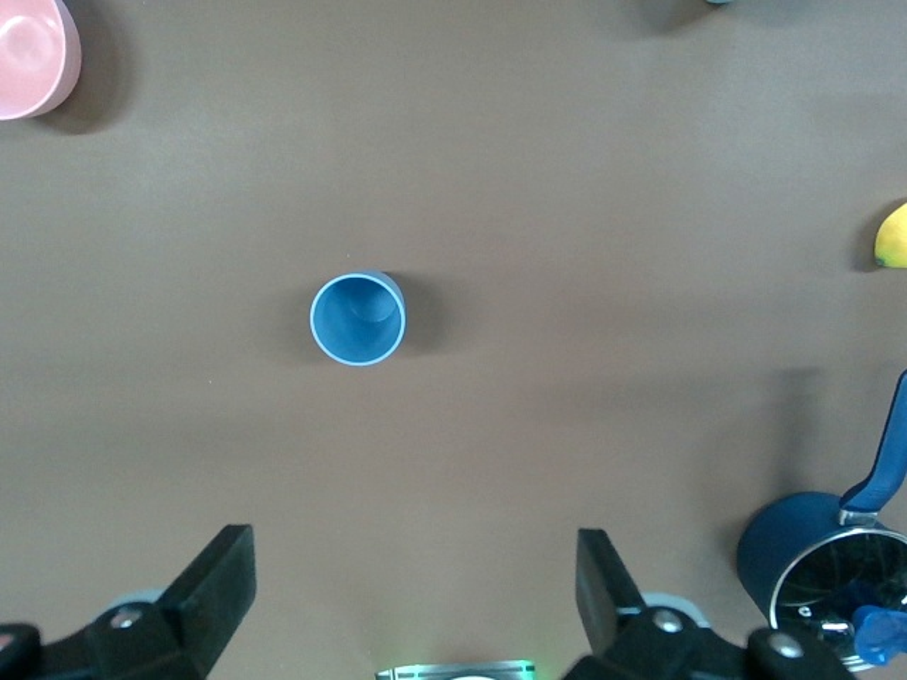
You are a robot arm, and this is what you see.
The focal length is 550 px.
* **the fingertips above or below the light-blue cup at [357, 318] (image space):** Below
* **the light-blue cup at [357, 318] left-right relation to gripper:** Left
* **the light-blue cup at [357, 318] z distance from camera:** 0.56 m
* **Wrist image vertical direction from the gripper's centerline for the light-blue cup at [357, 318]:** Up
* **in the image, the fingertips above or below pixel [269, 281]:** Below
